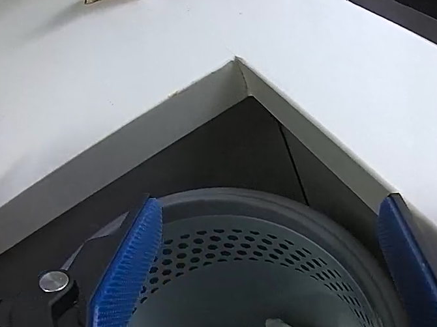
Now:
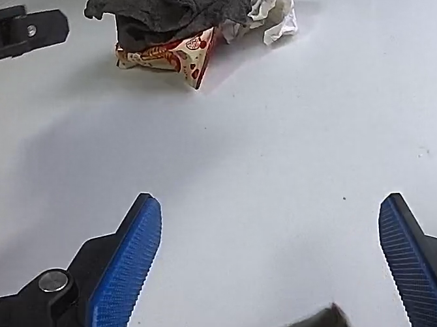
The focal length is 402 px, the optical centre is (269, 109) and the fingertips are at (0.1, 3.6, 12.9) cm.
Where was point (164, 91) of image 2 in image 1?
[122, 3]
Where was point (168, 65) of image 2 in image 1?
out of view
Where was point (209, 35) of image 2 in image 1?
out of view
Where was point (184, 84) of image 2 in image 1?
out of view
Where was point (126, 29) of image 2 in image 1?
out of view
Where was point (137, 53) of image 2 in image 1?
out of view
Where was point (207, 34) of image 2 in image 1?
out of view
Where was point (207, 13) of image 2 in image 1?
out of view
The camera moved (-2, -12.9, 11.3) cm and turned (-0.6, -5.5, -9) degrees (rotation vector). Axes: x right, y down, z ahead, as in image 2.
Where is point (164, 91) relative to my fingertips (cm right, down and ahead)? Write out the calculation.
Match in image 1: (122, 3)
Lens distortion: too large to triangulate
Depth by eye ≈ 31.4 cm
Right of the camera ≈ -8.4 cm
Down from the camera ≈ -1.5 cm
Offset = (right, down, depth) − fingertips = (-8.4, -1.5, 31.4) − (0.1, 3.6, 12.9) = (-8.5, -5.1, 18.5) cm
Between the fingers? no
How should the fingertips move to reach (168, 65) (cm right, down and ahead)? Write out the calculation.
Match in image 1: out of view, so can't triangulate
Depth by eye ≈ 32.1 cm
Right of the camera ≈ -8.3 cm
Down from the camera ≈ -3.7 cm
Offset = (right, down, depth) − fingertips = (-8.3, -3.7, 32.1) − (0.1, 3.6, 12.9) = (-8.4, -7.3, 19.2) cm
Between the fingers? no
